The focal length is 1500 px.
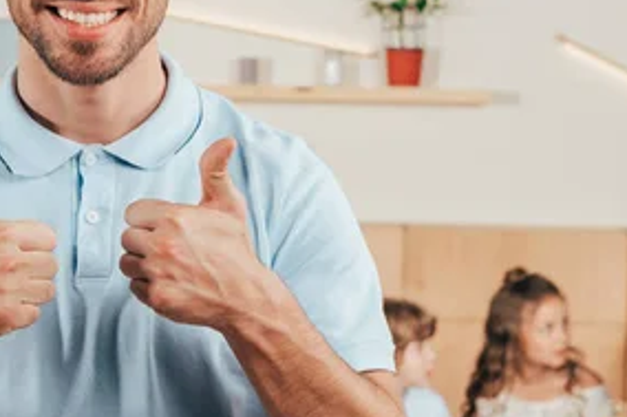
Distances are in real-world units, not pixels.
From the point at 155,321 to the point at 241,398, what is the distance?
4.1 inches

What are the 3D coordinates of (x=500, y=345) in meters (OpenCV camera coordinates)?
(0.48, 0.35, 3.92)

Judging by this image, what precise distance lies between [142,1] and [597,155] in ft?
11.3

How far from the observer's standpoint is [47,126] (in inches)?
54.9

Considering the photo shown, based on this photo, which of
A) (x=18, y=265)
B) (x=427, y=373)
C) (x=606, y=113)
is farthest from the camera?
(x=606, y=113)

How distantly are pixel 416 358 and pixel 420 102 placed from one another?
1.04m

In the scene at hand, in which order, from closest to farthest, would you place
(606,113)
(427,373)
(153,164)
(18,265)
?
(18,265) → (153,164) → (427,373) → (606,113)

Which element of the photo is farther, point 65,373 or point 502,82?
point 502,82

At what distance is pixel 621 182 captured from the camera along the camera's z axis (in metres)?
4.58

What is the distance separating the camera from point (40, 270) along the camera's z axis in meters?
1.16

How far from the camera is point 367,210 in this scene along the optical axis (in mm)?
4600

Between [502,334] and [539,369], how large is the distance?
0.13 metres

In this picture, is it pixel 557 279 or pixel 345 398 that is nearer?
pixel 345 398

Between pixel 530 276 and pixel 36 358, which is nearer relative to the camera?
pixel 36 358

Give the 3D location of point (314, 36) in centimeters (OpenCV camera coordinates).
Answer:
(0, -53, 457)

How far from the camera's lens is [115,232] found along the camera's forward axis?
1334 millimetres

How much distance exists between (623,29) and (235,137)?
3390 millimetres

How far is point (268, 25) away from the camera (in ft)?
14.9

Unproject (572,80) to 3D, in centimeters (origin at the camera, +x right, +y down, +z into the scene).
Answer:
(79, -39, 457)

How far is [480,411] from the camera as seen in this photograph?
3.87m

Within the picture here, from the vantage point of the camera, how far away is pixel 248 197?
4.49 feet

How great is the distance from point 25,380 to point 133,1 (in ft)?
1.12

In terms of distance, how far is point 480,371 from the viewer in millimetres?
3916
